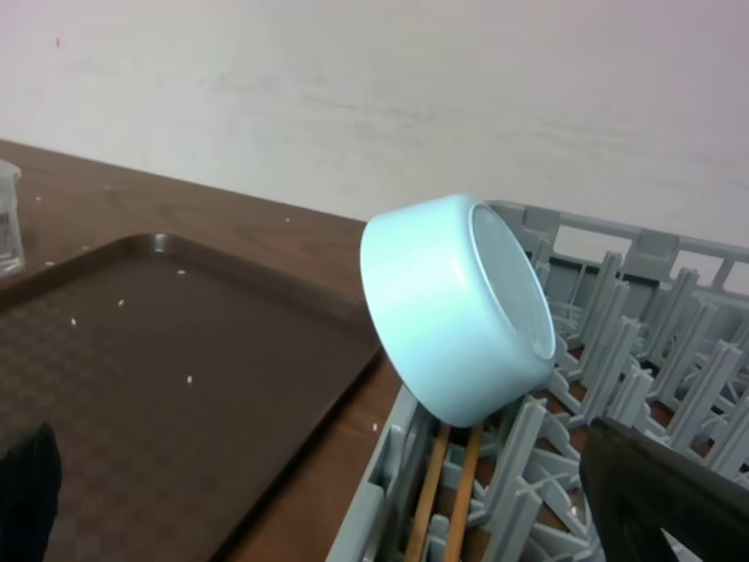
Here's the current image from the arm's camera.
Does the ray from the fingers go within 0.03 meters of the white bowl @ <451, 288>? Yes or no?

No

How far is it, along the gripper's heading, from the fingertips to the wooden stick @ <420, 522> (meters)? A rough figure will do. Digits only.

0.11

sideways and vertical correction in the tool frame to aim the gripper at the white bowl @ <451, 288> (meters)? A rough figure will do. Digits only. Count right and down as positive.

0.05, 0.02

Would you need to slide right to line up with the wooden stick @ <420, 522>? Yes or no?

Yes

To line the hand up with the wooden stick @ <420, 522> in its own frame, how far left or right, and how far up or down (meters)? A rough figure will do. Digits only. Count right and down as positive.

0.05, 0.15

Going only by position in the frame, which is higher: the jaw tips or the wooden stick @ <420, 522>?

The jaw tips

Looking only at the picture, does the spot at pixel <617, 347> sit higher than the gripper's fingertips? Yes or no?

Yes

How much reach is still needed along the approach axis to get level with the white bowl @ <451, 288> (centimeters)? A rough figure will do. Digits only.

12

